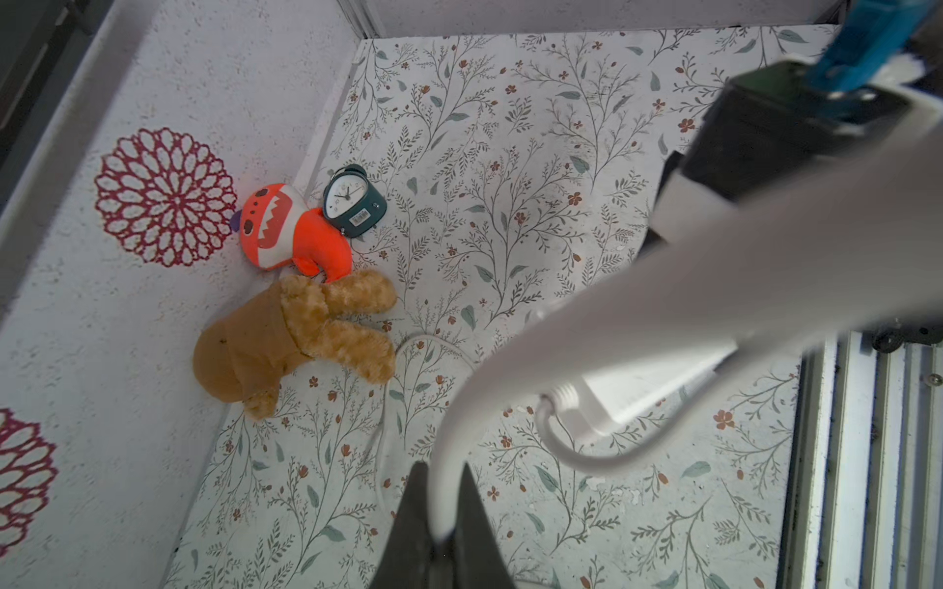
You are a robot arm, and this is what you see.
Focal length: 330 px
[request] If the photo is trimmed a little at a time from the bottom, which of the brown plush or the alarm clock gets cut off first?
[reply] the brown plush
[request] Suppose the left side of the image were blacked out. Would the brown plush be hidden?
[reply] yes
[request] If this photo were placed immediately to the right of another photo, would the brown plush be closer to the join than to this photo's outer edge?
[reply] yes
